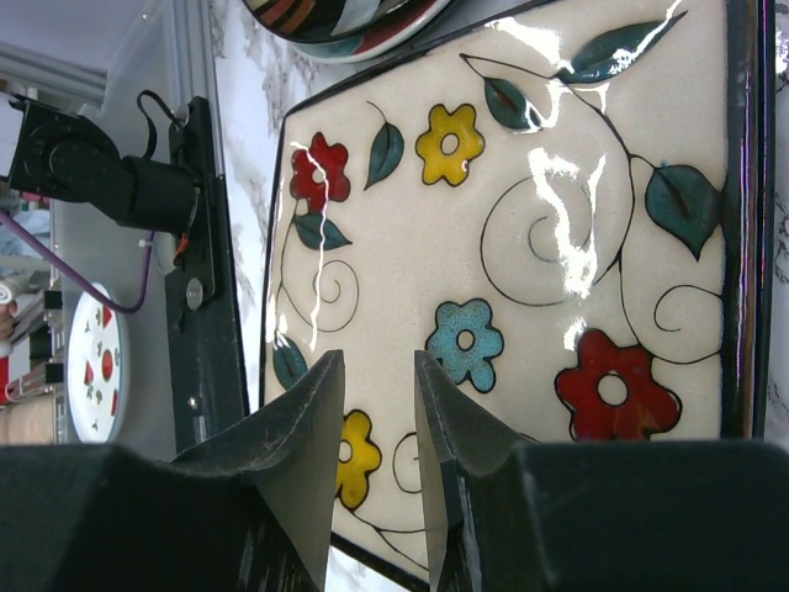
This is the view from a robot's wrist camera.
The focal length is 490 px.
Operator: How much farther forward along the approach axis is the square flowered plate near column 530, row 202 than the fingertips? No need to be exact.
Robot: 5 cm
Operator: Would the tool's pointing direction hit within 4 cm of the square flowered plate?
a. Yes
b. No
Robot: b
